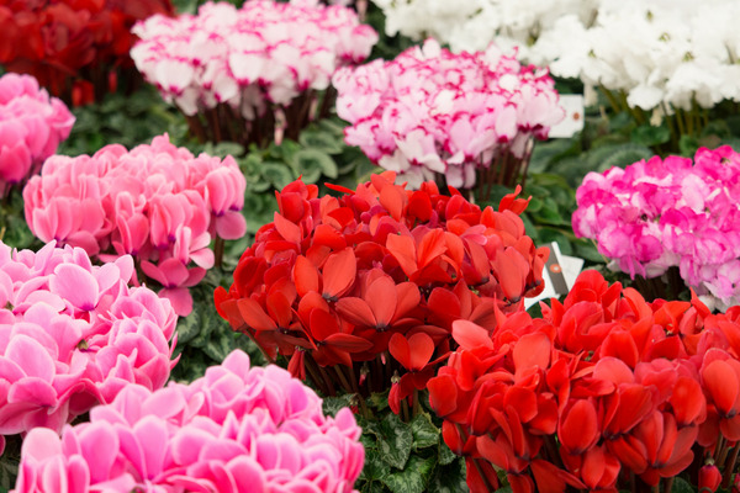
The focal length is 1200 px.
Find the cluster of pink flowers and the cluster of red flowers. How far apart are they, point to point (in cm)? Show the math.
Cluster of pink flowers: at (444, 111), depth ~ 104.6 cm
Cluster of red flowers: at (379, 280), depth ~ 77.1 cm
Offset across the image ~ 15.2 cm
Depth offset = 104.6 - 77.1 = 27.5 cm
Distance = sqrt(offset across the image**2 + depth offset**2) = sqrt(15.2**2 + 27.5**2) = 31.4 cm
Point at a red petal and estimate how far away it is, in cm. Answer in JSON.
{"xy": [722, 385], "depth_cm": 69.4}
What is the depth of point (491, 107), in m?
1.033
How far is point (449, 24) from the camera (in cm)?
149.0
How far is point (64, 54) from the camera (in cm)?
136.8
